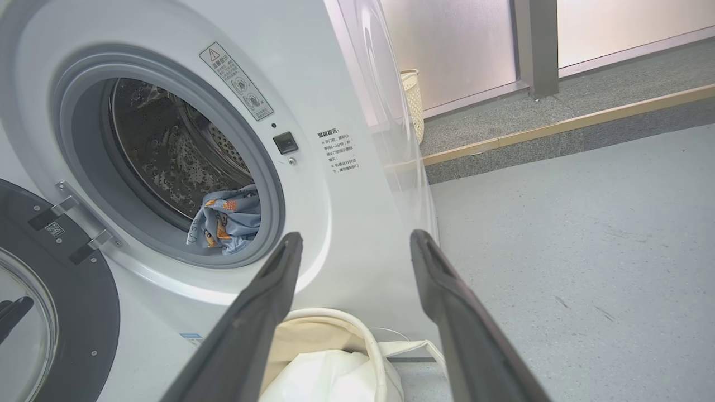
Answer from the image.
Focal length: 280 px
Is the point at column 433, row 296 or is the grey post @ column 535, row 47 the farther one from the camera? Tell me briefly.

The grey post @ column 535, row 47 is the more distant one.

Determine whether the point at column 571, row 125 is located at a distance greater than 2m from the camera. Answer yes or no.

No.

Give me the depth of the tan strip @ column 558, row 126. Round it. Tell me briefly.

Estimated at 0.83m.

